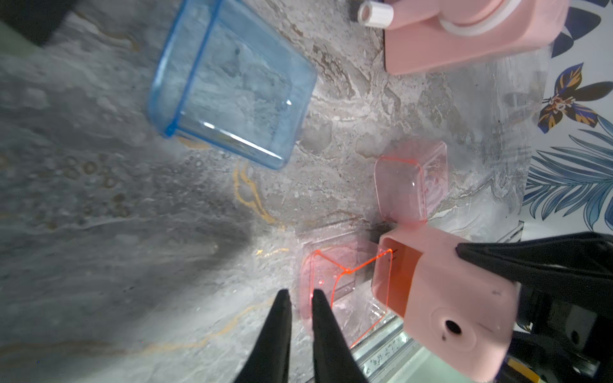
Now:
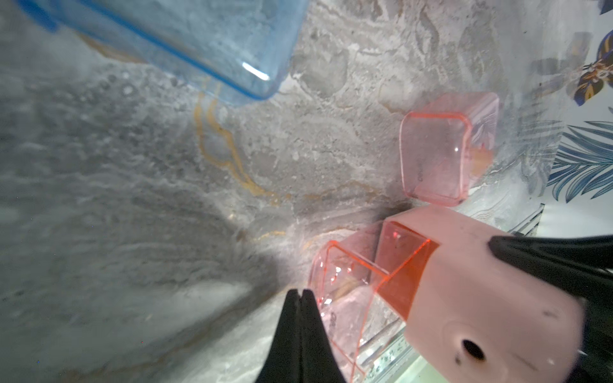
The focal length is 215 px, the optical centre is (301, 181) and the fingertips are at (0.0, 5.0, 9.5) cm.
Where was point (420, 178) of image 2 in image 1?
[391, 205]
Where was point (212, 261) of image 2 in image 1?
[239, 270]
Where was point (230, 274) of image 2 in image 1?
[251, 280]
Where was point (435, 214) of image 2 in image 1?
[412, 231]
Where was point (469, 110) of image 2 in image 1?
[420, 157]
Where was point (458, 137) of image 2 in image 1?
[414, 176]
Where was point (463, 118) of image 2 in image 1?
[416, 163]
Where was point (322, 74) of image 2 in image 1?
[314, 139]
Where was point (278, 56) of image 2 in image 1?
[288, 143]
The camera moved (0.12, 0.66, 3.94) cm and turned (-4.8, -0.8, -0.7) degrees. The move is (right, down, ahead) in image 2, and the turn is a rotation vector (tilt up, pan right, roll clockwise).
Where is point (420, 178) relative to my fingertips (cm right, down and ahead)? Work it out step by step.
Same point in image 1: (391, 205)
Lens distortion: small
Corrected for the turn = (391, 205) rotated by (4.8, 0.8, 0.7) degrees = (394, 188)
Parallax in x = 394 - 420 = -26 px
Pixels from centre = 394 - 301 = 93 px
Depth = (focal length · move right - pixels from centre · move ahead) / parallax = (215 · 0.12 - 93 · 3.94) / (-26) = (25.8 - 366.42) / (-26) = -340.62 / (-26) = 13.1 cm
Right of the camera = (x - centre x) · depth / focal length = (420 - 301) · 13.1 / 215 = 7.3 cm
Down from the camera = (y - centre y) · depth / focal length = (178 - 181) · 13.1 / 215 = -0.2 cm
Offset = (right, down, depth) - fingertips = (7.3, -0.2, 13.1) - (0.0, 5.0, 9.5) = (7.3, -5.2, 3.6) cm
Between the fingers? no
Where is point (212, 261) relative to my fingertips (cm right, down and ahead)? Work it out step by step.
Same point in image 1: (239, 270)
Lens distortion: small
Corrected for the turn = (239, 270) rotated by (4.8, 0.8, 0.7) degrees = (243, 249)
Parallax in x = 243 - 212 = 31 px
Pixels from centre = 243 - 301 = -58 px
Depth = (focal length · move right - pixels from centre · move ahead) / parallax = (215 · 0.12 - (-58) · 3.94) / 31 = (25.8 - (-228.52)) / 31 = 254.32 / 31 = 8.2 cm
Right of the camera ≈ -3.4 cm
Down from the camera ≈ 2.9 cm
Offset = (right, down, depth) - fingertips = (-3.4, 2.9, 8.2) - (0.0, 5.0, 9.5) = (-3.4, -2.1, -1.3) cm
Between the fingers? no
